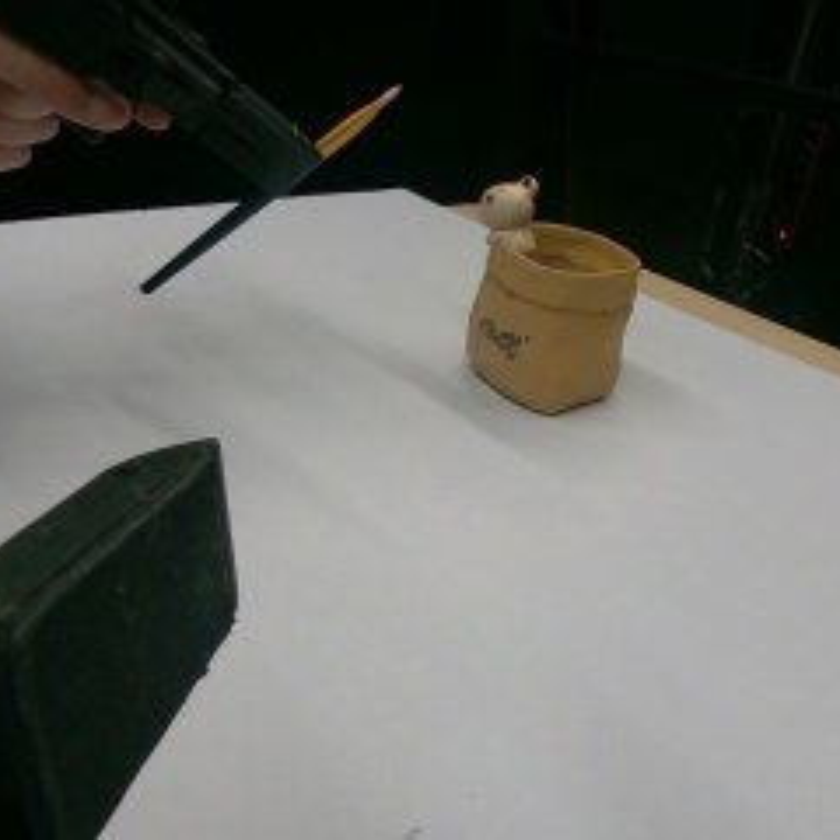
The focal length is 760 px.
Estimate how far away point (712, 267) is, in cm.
198.7
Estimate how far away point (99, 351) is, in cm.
39.0
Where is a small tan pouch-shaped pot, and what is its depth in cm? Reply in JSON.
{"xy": [558, 292], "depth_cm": 35.6}
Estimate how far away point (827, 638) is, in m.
0.27
